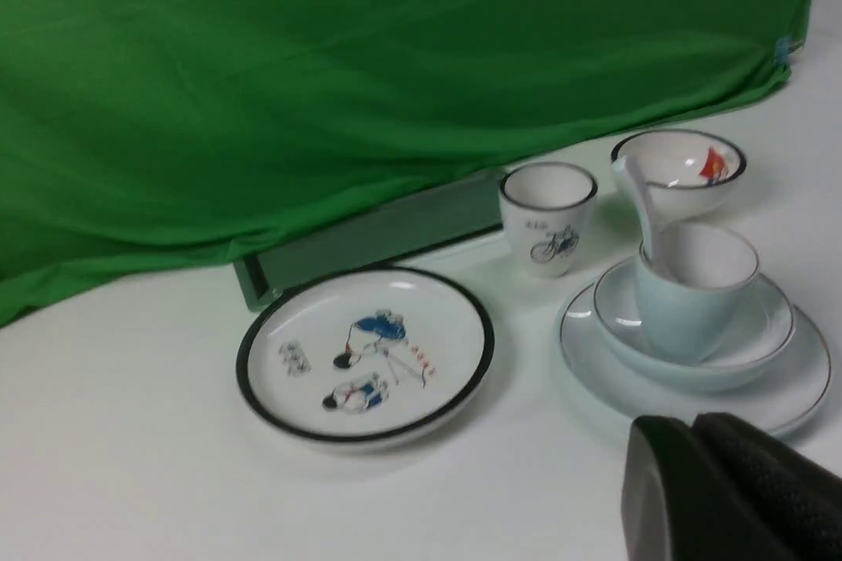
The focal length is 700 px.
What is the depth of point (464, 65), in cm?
69.4
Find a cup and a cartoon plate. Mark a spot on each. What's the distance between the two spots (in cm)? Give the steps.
Cup: pixel (548, 192), depth ≈ 58.8 cm
Cartoon plate: pixel (367, 349), depth ≈ 53.6 cm
Gap in the image plane ≈ 19.5 cm
Depth gap = 58.8 − 53.6 = 5.2 cm
Total distance = √(gap in the image plane² + depth gap²) = √(19.5² + 5.2²) = 20.2 cm
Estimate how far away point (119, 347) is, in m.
0.575
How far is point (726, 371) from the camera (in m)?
0.437
